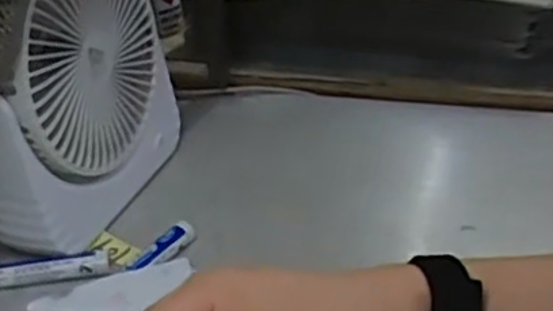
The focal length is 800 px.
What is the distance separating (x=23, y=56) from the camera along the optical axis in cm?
50.2

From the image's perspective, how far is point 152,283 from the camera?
533mm

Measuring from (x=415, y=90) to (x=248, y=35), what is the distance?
0.632 ft

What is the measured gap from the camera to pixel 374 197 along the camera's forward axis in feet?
2.116

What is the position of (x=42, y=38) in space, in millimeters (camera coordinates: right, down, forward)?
(-153, -76, 516)

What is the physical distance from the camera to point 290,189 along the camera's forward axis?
65.5cm

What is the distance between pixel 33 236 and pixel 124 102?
13.1 centimetres

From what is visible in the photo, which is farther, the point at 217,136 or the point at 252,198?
the point at 217,136

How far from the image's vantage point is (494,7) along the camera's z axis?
2.526 feet

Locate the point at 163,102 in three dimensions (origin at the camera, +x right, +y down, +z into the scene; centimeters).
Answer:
(-9.8, -4.6, 68.8)

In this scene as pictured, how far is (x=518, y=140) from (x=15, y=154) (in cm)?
41.0

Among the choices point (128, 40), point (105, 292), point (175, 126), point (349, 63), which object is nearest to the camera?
point (105, 292)

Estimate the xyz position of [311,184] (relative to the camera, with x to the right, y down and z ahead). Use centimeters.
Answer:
(2.8, 2.3, 66.1)

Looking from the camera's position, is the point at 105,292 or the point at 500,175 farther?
the point at 500,175

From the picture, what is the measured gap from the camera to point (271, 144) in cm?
71.9

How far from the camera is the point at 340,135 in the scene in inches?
28.32

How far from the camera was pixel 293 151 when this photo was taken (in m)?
0.701

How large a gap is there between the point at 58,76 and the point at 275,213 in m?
0.202

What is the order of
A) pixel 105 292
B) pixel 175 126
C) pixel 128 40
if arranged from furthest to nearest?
pixel 175 126 → pixel 128 40 → pixel 105 292

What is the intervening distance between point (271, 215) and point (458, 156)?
0.168 metres

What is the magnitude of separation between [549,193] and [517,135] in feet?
0.270

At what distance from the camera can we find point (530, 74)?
78.9 centimetres

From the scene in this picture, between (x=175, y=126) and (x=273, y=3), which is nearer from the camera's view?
(x=175, y=126)
